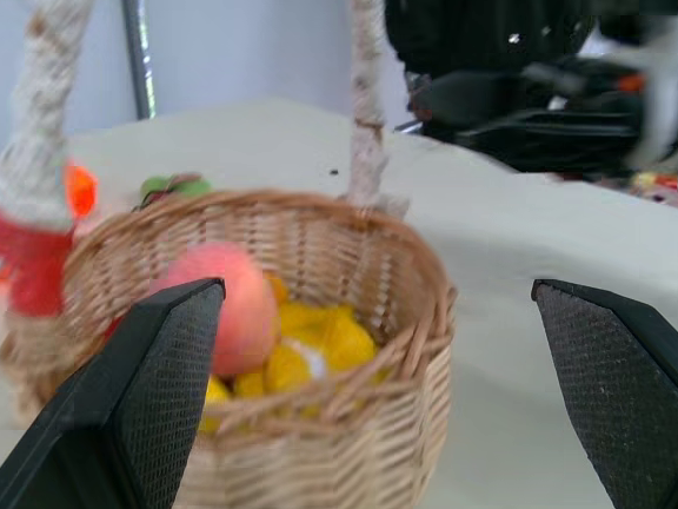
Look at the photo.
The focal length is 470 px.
Q: At what distance from the camera does the surface at <137, 37> appear?
A: 90.1 cm from the camera.
Q: How far is the surface at <137, 37> from the wicker basket near <313, 365>?
A: 90.7 cm or so.
Q: Please tell me whether the wicker basket near <313, 365> or the surface at <363, 321> is farther from the camera.
A: Farther: the surface at <363, 321>
Q: distance from camera to the surface at <597, 169>?
A: The surface at <597, 169> sits about 24.6 cm away.
Q: Could you figure out which of the surface at <28, 206> and the surface at <178, 359> is farther away?
A: It would be the surface at <28, 206>.
Q: Distance of the surface at <426, 470> from the lens?
A: Its depth is about 21.1 cm.
Q: Less than 10 cm between the lens and the surface at <618, 422>? Reply YES or NO.
A: YES.
